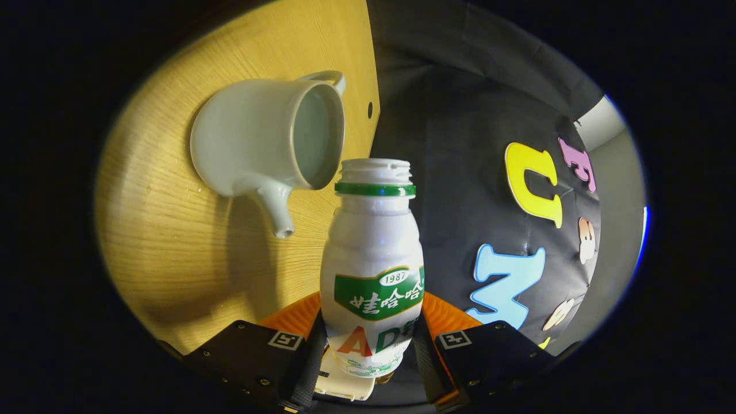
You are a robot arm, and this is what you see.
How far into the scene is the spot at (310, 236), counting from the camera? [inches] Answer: 10.6 in
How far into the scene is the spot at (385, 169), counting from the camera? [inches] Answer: 2.9 in
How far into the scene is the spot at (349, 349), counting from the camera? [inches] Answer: 3.0 in
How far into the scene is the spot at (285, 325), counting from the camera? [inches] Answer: 2.9 in
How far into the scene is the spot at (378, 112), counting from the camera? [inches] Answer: 21.4 in
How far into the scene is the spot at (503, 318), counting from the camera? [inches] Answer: 13.9 in
